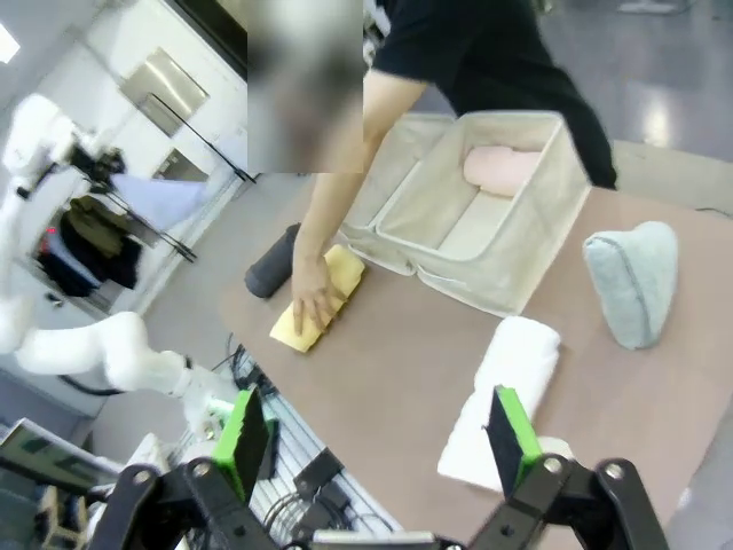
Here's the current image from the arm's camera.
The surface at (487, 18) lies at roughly 0.55 meters from the camera.
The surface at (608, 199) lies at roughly 0.57 meters from the camera.
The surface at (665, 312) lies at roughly 0.41 meters from the camera.
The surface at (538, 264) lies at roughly 0.57 meters from the camera.
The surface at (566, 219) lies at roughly 0.58 meters from the camera.
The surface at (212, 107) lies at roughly 3.84 meters from the camera.
